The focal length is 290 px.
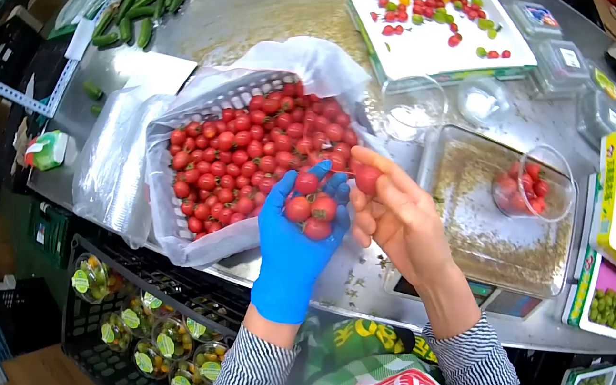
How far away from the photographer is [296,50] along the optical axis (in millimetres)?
400

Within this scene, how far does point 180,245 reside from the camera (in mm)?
409

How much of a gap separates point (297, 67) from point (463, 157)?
30.3 centimetres

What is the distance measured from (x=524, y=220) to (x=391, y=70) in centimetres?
37.5

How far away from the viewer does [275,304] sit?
0.927 feet

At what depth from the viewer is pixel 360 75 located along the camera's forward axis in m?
0.44

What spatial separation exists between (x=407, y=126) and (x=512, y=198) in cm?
25.9

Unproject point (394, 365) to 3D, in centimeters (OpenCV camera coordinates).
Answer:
(10.4, 21.4, 30.4)

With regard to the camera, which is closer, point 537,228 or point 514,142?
point 537,228

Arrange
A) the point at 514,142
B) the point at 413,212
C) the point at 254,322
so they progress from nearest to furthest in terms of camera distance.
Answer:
the point at 413,212, the point at 254,322, the point at 514,142

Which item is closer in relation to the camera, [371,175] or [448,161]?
[371,175]

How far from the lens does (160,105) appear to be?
526 mm

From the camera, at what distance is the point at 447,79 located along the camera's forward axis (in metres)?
0.54

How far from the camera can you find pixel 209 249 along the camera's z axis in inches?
16.16

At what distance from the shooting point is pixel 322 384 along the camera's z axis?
0.812 ft

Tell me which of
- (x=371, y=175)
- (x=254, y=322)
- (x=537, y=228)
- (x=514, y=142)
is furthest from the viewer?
(x=514, y=142)

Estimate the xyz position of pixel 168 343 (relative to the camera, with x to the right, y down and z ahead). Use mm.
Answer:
(-339, 343, 565)

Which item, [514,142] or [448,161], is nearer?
[448,161]

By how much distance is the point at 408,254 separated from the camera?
0.830 feet

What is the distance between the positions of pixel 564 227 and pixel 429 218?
417 millimetres

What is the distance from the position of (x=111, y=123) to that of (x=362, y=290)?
25.08 inches

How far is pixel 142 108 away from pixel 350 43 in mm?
475

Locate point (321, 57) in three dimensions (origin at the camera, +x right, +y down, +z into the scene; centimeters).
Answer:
(1.7, -21.0, 41.8)
